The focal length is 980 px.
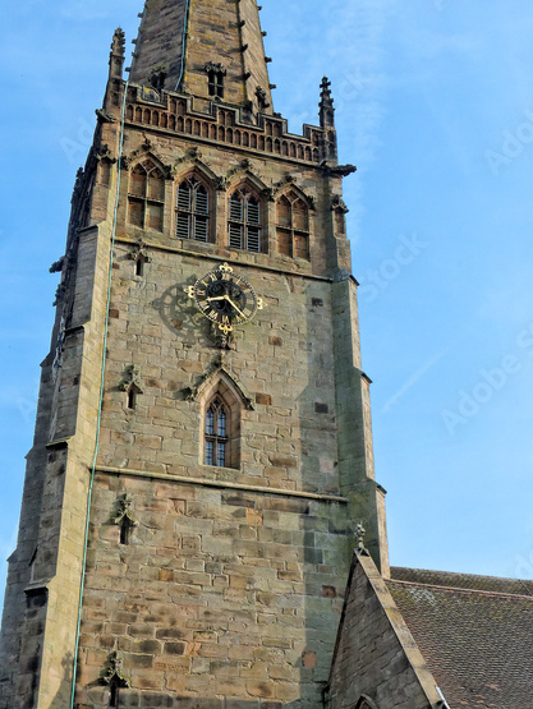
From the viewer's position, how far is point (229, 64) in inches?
1159

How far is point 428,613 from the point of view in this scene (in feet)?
64.7

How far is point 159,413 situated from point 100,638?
5.18 m

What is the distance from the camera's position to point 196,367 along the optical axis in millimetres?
22795

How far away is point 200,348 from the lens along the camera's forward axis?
2308cm

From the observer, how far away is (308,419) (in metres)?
23.2

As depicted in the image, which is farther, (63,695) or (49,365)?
(49,365)

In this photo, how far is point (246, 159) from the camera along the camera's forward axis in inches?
1044

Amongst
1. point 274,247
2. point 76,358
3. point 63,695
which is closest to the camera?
point 63,695

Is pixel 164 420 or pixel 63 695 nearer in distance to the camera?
pixel 63 695

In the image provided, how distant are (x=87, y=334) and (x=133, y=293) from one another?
1924mm

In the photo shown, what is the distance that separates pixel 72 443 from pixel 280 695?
659cm

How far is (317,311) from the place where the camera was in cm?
2494

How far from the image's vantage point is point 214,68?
28922 mm

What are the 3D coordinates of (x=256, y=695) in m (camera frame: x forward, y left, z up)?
(19.46, 0.21, -6.76)

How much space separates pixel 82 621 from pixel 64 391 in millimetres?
4988

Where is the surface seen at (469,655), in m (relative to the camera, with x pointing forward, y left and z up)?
(18.29, -3.77, -5.60)

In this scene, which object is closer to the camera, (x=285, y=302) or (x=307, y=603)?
(x=307, y=603)

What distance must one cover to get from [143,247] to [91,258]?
5.03 feet

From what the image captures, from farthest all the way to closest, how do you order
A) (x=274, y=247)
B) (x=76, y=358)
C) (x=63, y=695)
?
(x=274, y=247) → (x=76, y=358) → (x=63, y=695)

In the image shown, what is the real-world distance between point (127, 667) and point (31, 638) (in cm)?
200

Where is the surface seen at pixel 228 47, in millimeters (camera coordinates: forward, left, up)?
(29861, 1175, 9358)

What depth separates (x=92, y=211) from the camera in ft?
78.4
